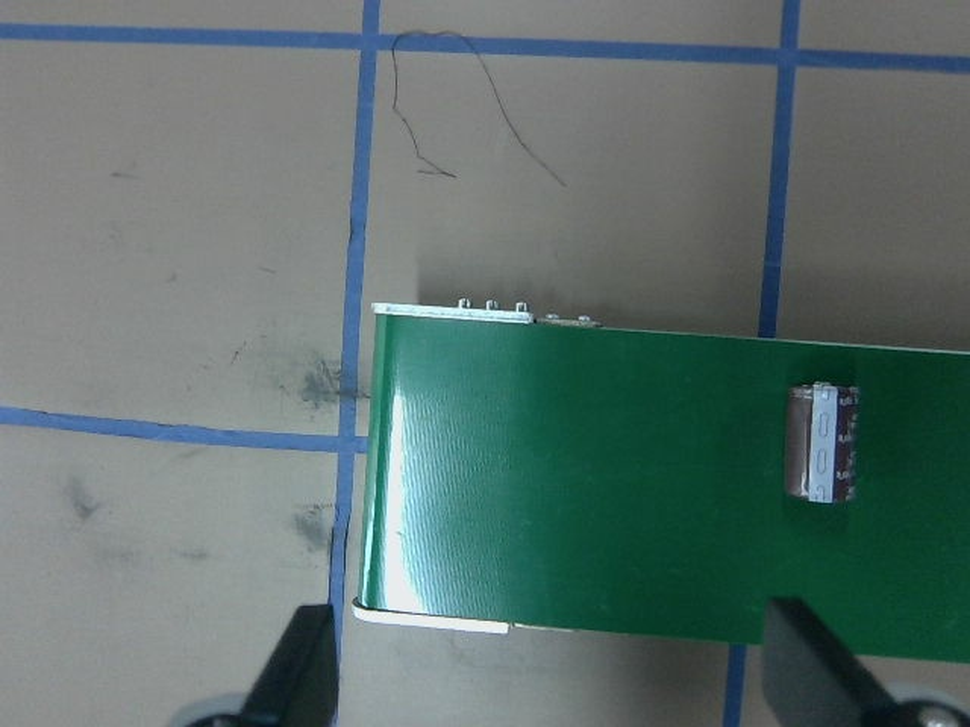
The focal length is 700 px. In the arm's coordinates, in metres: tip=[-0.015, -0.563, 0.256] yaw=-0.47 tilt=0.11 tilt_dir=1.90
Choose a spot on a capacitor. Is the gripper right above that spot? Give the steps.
Capacitor: at (823, 409)
Spot straight below the gripper: (544, 470)
Offset right in the image: about 0.129 m
Offset up in the image: about 0.032 m
Image right, in the arm's axes = (cos(yaw), sin(yaw)) = (cos(-0.47), sin(-0.47)) = (0.892, -0.453)
Image up, in the arm's axes = (-sin(yaw), cos(yaw)) = (0.453, 0.892)
Move = offset right * image right + offset up * image up = 0.129 * (0.892, -0.453) + 0.032 * (0.453, 0.892) = (0.130, -0.030) m
Goal = tip + move = (-0.015, -0.563) + (0.130, -0.030) = (0.115, -0.593) m
Length of the move = sqrt(0.130^2 + (-0.030)^2) = 0.133 m
Lined up (within 0.02 m)? 0.133 >= 0.02, so no
